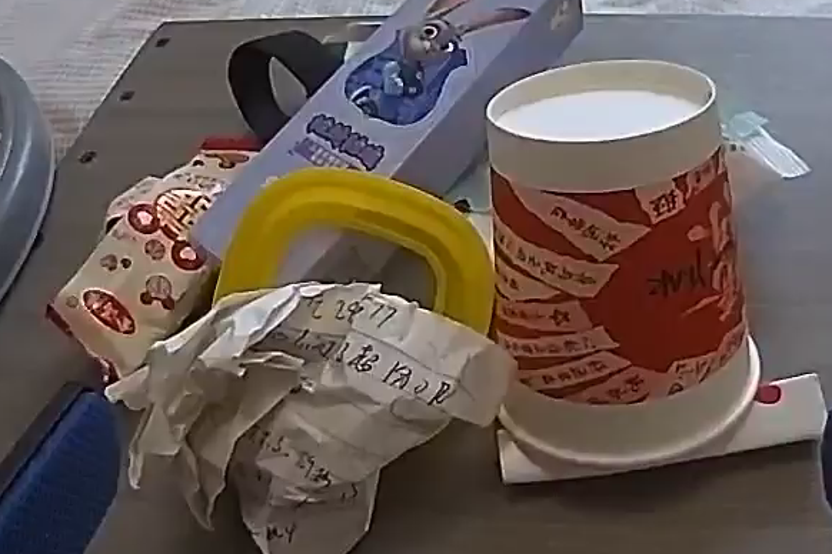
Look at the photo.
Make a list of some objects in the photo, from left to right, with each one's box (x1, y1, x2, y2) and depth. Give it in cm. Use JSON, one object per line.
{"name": "red white snack packet", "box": [47, 150, 252, 381], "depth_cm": 25.9}
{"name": "red white paper bucket", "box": [487, 61, 758, 465], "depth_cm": 18.7}

